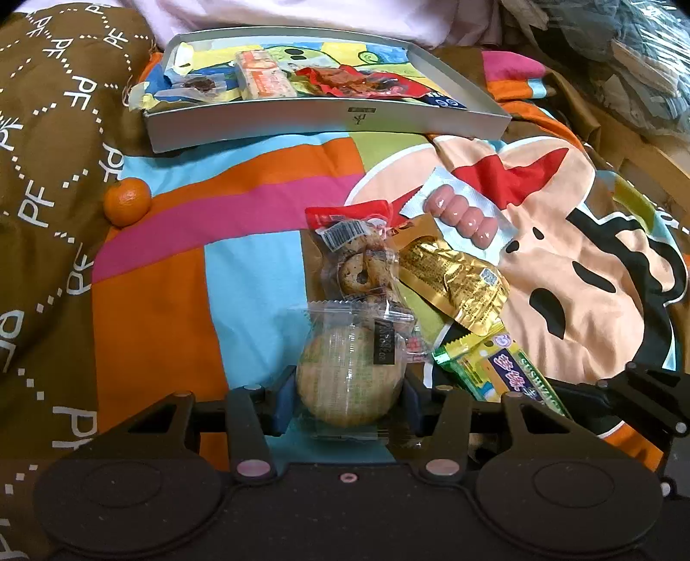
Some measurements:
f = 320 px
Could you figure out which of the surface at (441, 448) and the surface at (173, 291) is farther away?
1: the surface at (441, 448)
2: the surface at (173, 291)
2

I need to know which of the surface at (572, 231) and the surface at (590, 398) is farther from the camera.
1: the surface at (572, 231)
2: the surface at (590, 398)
1

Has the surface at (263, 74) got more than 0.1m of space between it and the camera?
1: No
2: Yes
2

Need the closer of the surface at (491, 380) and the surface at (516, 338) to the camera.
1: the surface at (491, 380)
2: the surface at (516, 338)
1

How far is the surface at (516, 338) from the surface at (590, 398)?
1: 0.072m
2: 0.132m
1

